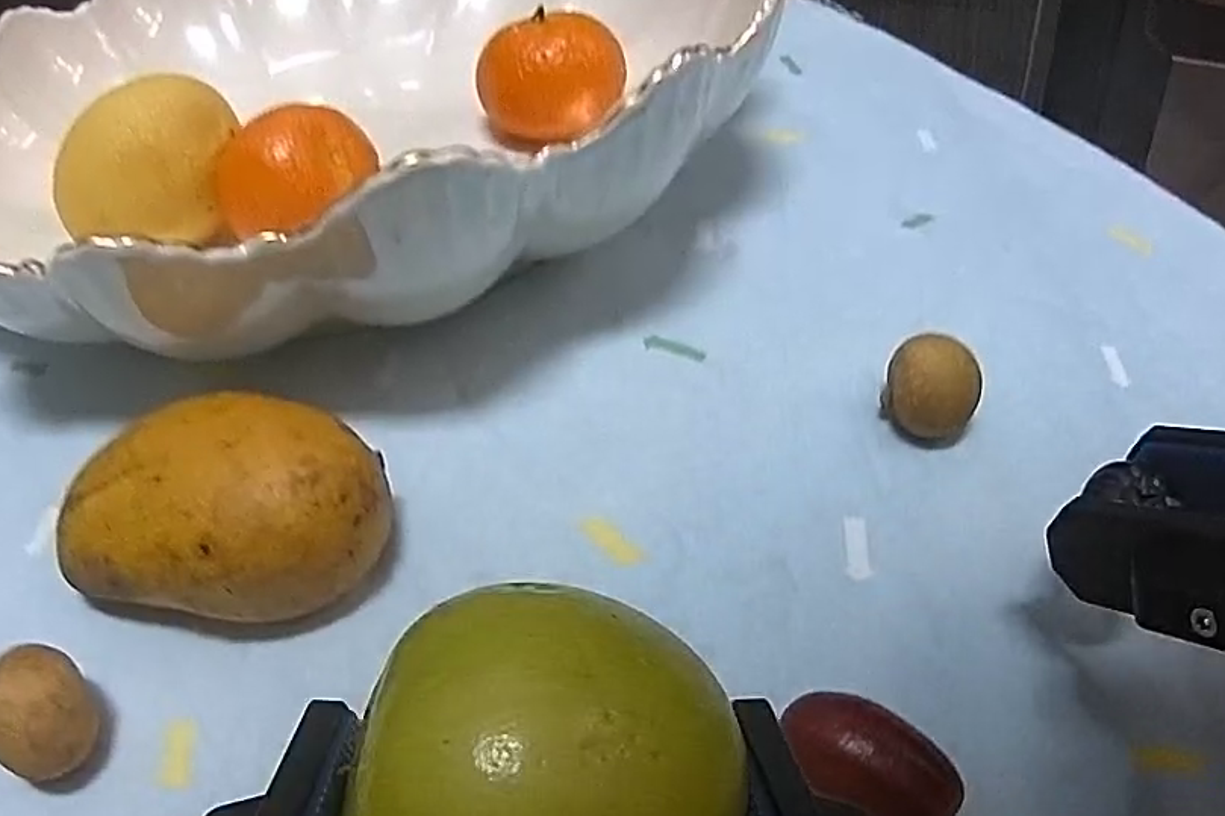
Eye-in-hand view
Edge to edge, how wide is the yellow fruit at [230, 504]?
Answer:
roughly 4.5 centimeters
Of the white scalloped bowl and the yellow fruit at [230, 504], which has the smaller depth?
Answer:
the yellow fruit
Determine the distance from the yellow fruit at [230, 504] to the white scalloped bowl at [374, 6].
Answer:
roughly 27.3 centimeters
